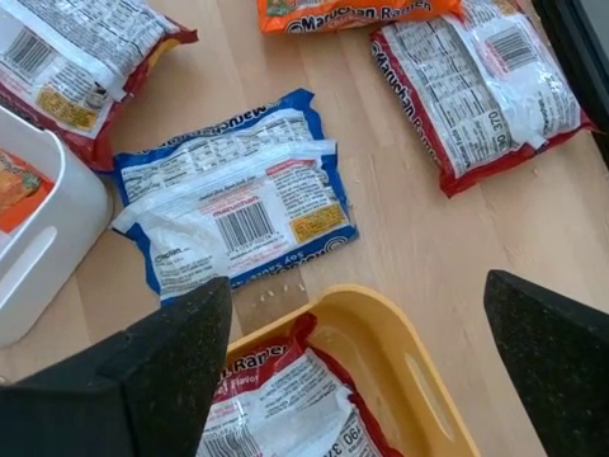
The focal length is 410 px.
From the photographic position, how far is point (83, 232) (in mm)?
256

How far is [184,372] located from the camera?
8.1cm

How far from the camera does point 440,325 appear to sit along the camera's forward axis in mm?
275

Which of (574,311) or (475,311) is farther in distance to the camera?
(475,311)

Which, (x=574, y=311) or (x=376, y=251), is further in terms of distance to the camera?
(x=376, y=251)

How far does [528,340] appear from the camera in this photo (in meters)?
0.084

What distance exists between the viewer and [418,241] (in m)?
0.285

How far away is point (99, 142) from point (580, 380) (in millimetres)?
276

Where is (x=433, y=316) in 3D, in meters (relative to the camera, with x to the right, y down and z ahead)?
(0.087, 0.059, 0.276)

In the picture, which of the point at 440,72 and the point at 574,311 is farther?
the point at 440,72

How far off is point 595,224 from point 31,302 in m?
0.376

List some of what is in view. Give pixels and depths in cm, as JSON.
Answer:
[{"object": "yellow bin", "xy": [406, 343], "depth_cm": 20.6}, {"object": "blue packet", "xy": [235, 202], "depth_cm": 25.1}, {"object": "red-and-silver packet", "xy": [281, 406], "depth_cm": 21.7}]

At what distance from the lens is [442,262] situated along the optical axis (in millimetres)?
283

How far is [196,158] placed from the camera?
263 millimetres

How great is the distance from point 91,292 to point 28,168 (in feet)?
0.282

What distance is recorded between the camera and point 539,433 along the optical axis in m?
0.083

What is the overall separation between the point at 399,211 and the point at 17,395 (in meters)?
0.264

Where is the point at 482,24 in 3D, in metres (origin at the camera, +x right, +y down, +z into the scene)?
(0.123, -0.140, 0.279)
